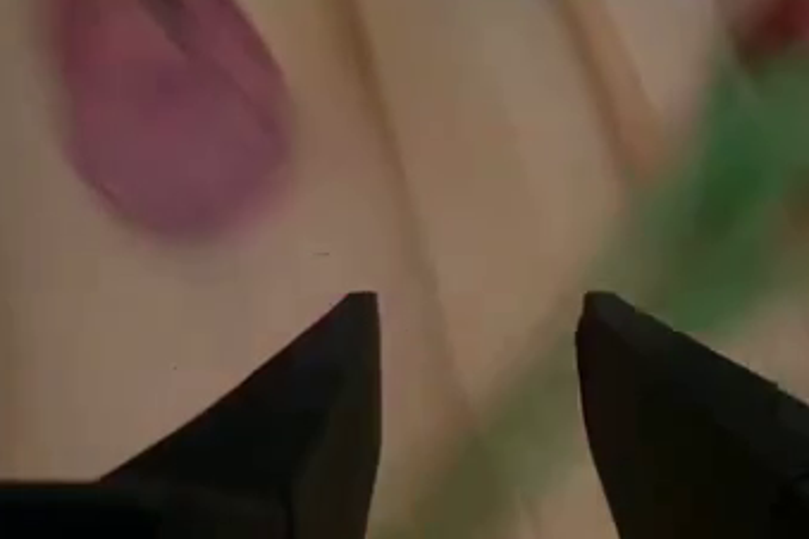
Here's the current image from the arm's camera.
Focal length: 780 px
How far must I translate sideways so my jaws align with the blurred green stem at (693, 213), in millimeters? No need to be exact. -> Right by 79 millimetres
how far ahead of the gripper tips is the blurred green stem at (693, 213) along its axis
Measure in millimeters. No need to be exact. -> 133 millimetres
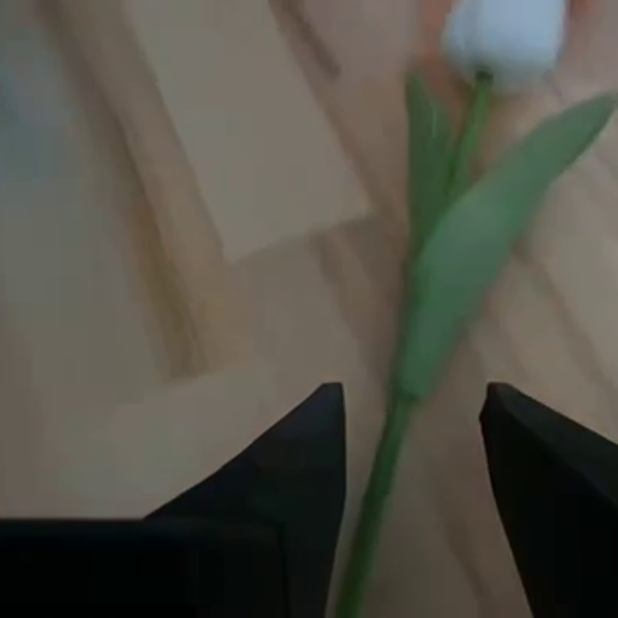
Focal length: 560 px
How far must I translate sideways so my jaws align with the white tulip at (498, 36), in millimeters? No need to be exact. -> Right by 26 millimetres
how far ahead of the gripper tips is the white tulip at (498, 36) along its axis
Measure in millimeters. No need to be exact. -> 76 millimetres
